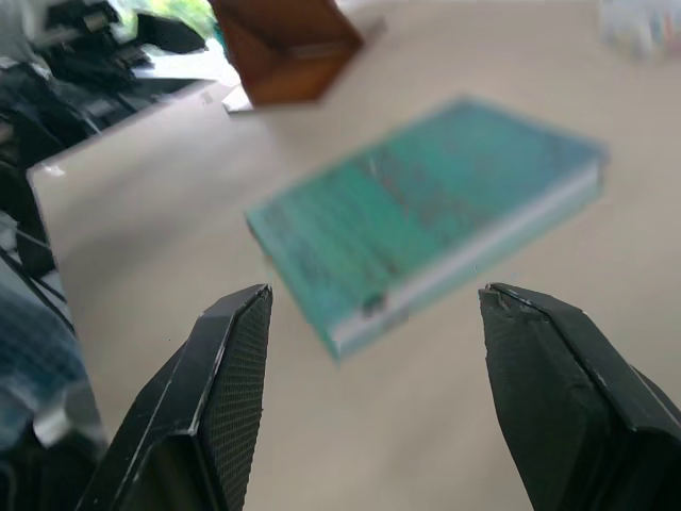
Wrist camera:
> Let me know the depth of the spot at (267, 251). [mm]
336
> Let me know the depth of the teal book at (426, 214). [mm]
309
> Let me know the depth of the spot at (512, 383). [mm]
83
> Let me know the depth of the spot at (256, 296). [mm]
94
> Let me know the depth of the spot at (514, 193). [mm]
294
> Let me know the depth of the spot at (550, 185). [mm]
287
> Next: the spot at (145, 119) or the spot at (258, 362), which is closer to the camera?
spot at (258, 362)
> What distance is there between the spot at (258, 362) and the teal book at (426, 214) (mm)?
241
